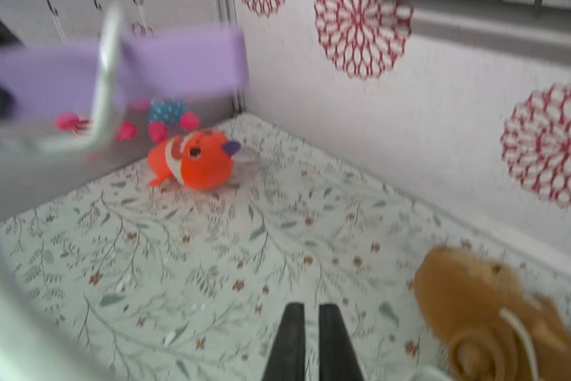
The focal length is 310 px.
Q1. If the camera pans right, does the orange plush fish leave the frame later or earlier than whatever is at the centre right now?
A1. earlier

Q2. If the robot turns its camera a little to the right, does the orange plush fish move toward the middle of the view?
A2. no

